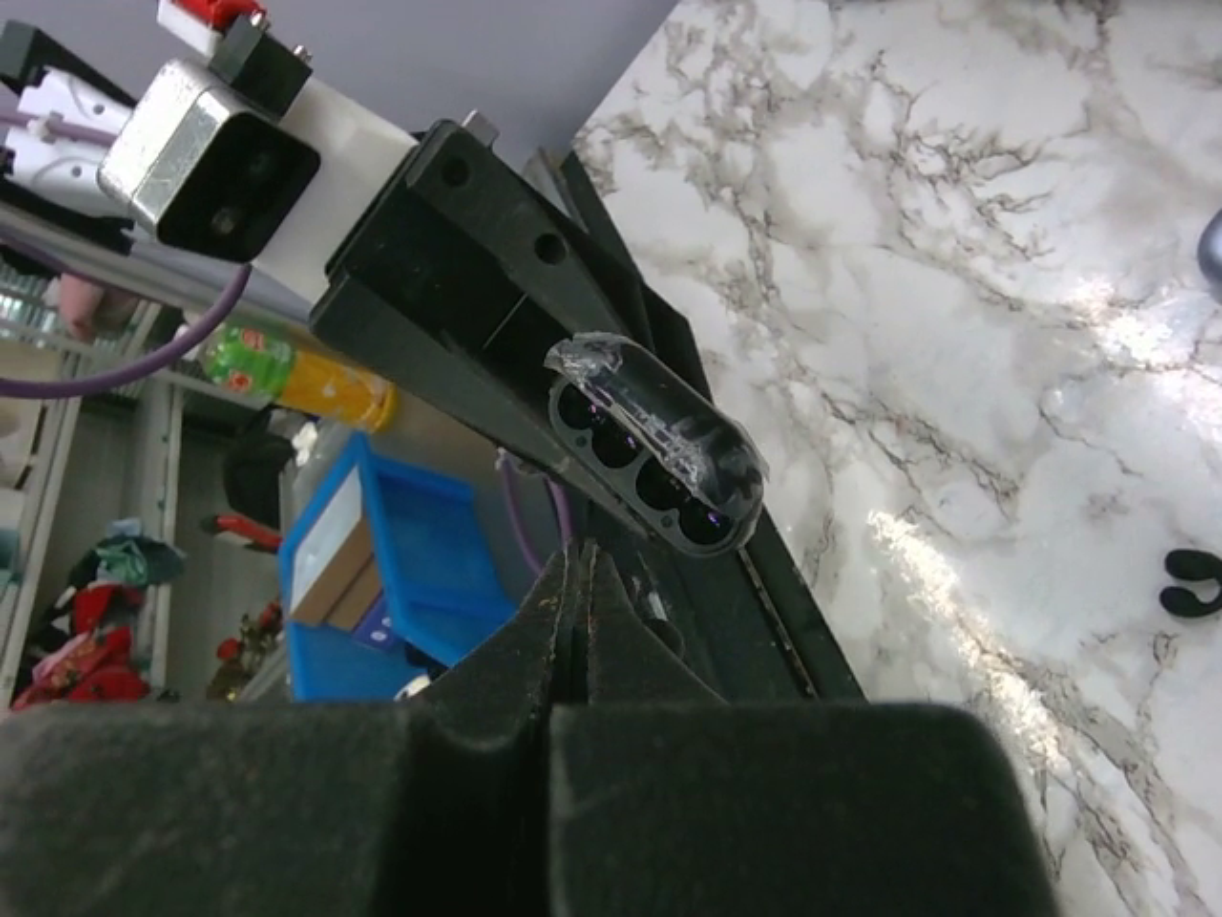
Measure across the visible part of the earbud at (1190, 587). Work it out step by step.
True size ≈ 2.6 cm
Opposite edges: (1190, 551), (1190, 618)
Size in the image = 618 - 551 = 67 px
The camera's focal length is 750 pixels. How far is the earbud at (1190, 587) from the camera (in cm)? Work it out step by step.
Distance = focal length · true size / size in the image = 750 · 2.6 / 67 = 29.1 cm
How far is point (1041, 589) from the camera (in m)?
0.331
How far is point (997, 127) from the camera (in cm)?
40.4
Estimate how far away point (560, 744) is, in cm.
4.1
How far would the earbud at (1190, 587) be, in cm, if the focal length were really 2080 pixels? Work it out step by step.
Distance = focal length · true size / size in the image = 2080 · 2.6 / 67 = 80.7 cm
